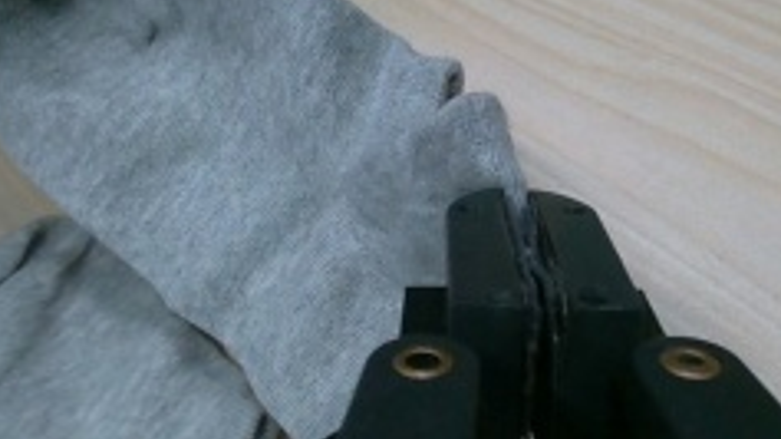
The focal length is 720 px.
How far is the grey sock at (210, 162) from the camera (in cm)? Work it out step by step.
Real size ≈ 7.6 cm
Endpoints: (122, 252), (358, 13)
Size in the image = √((358 − 122)² + (252 − 13)²) = 336 px
Depth = focal length × real size ÷ size in the image = 720 × 7.6 ÷ 336 = 16.3 cm
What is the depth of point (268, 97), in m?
0.162
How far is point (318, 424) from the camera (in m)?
0.148
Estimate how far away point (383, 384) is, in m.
0.065
